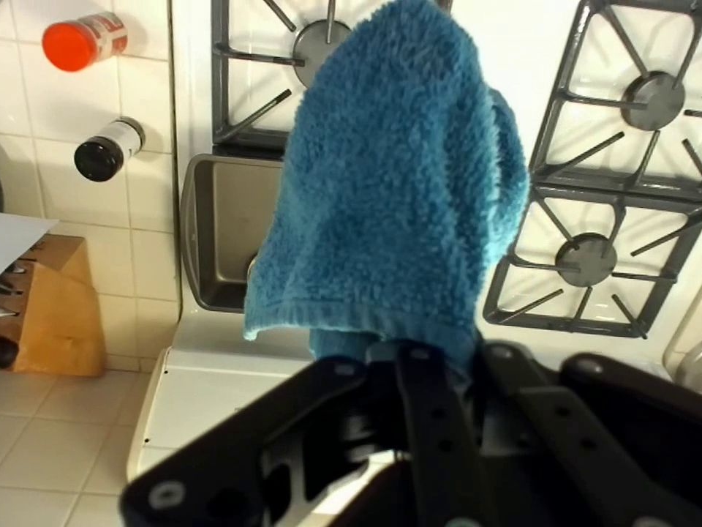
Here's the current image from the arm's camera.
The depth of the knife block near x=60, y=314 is 0.65 metres.
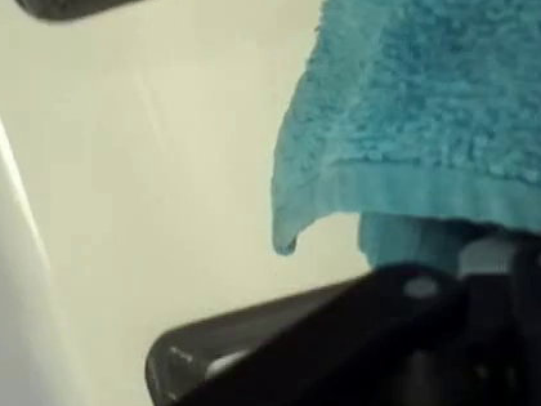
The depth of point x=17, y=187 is 0.44 metres.
